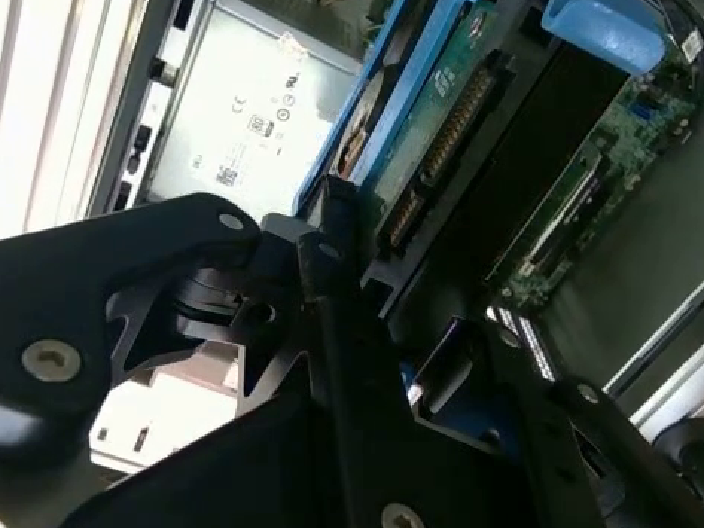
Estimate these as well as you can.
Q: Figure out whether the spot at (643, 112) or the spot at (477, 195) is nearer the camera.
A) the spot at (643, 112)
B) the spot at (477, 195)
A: B
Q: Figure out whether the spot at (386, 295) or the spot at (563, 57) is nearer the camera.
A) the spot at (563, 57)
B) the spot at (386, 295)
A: A
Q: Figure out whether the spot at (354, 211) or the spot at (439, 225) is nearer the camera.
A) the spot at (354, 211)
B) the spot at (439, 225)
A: B
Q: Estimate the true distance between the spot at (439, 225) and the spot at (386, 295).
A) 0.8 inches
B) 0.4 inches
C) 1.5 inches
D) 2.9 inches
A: A
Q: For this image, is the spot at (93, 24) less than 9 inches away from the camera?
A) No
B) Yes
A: A
